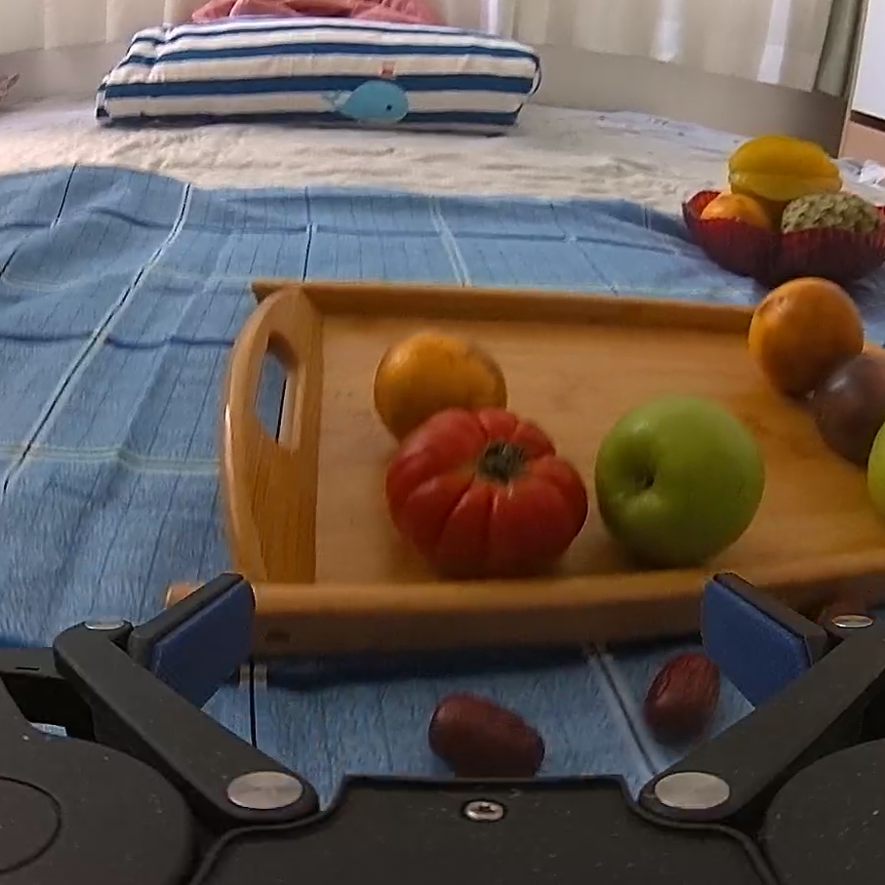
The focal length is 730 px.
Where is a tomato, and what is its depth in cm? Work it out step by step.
Pixel: (483, 495)
Edges: (417, 428), (551, 562)
Span in the image = √((551 - 417)² + (562 - 428)²) = 190 px
Physical span ≈ 6.1 cm
Depth = focal length · physical span / span in the image = 730 · 6.1 / 190 = 23.4 cm
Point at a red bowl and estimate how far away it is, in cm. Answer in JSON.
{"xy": [770, 257], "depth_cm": 59.1}
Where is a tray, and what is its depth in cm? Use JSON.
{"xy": [320, 552], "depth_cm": 24.2}
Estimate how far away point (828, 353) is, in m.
0.360
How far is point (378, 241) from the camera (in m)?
0.545
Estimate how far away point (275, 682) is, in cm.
19.8
